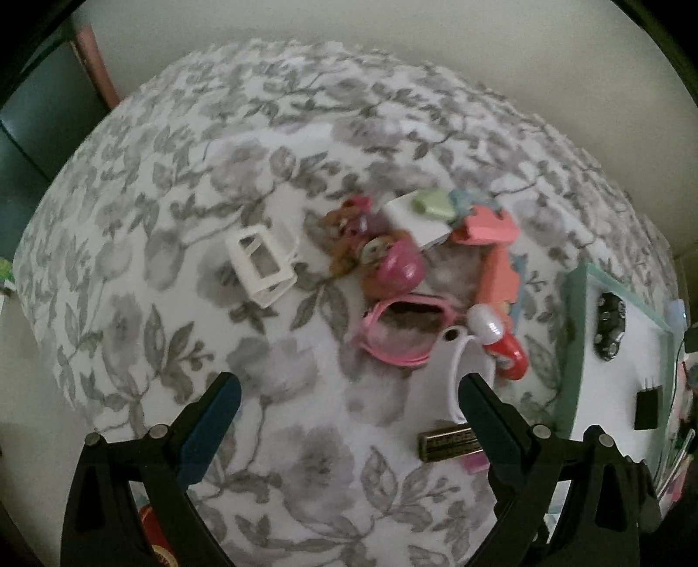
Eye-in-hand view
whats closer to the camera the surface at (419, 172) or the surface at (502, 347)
the surface at (502, 347)
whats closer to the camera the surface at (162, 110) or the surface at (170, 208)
the surface at (170, 208)
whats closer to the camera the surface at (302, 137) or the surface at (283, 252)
the surface at (283, 252)
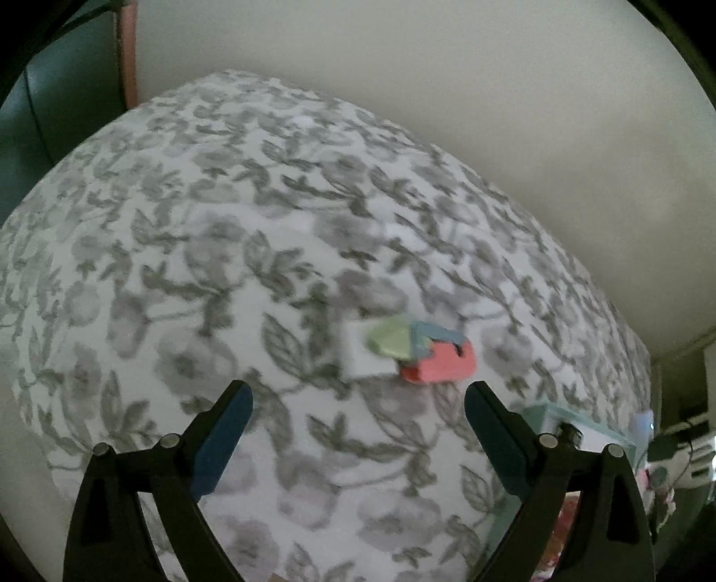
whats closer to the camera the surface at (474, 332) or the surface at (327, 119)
the surface at (474, 332)
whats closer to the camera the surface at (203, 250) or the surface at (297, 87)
the surface at (203, 250)
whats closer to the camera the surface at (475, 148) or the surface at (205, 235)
the surface at (205, 235)
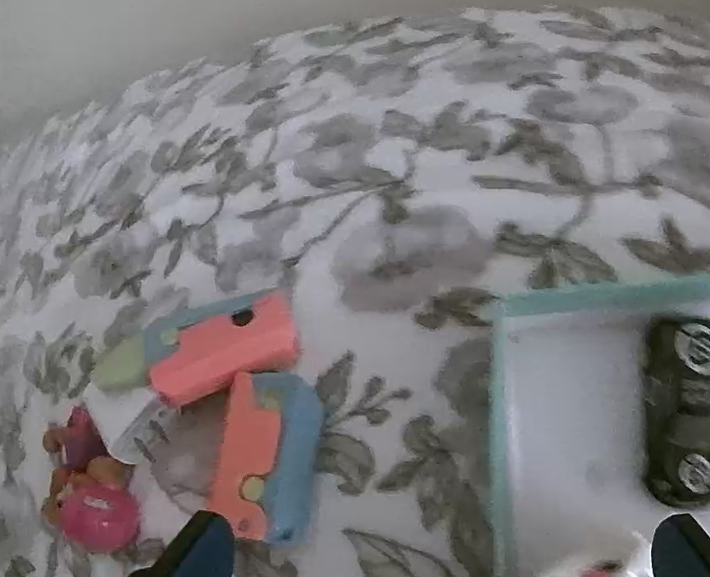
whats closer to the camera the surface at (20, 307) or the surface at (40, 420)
the surface at (40, 420)
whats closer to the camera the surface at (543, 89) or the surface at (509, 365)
the surface at (509, 365)
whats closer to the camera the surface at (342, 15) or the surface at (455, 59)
the surface at (455, 59)
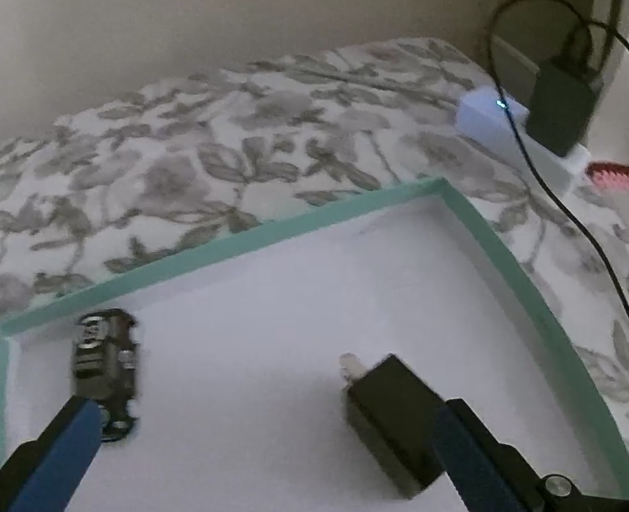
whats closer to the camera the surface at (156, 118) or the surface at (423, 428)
the surface at (423, 428)
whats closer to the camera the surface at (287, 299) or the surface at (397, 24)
the surface at (287, 299)
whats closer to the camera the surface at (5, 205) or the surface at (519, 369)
the surface at (519, 369)
